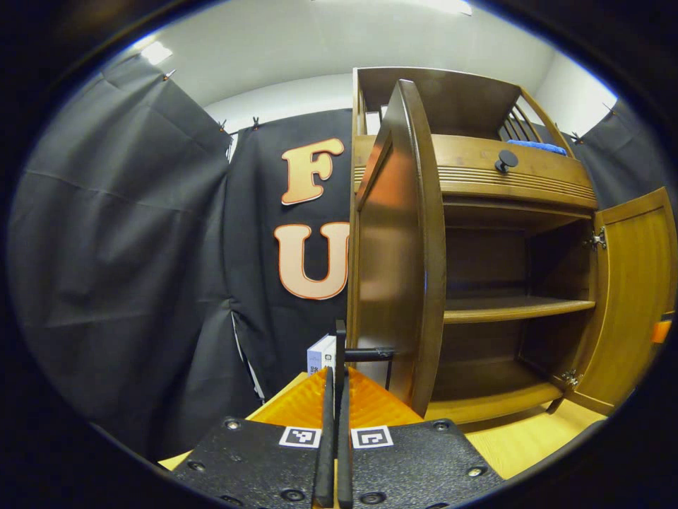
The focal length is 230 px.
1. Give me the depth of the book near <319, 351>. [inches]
19.4 in
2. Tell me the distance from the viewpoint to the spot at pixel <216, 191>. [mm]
887 mm
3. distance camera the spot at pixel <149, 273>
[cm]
52.9 cm
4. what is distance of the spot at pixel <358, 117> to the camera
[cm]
45.5 cm
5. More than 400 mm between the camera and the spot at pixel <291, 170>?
Yep
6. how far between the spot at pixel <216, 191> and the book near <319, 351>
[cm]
87.2 cm
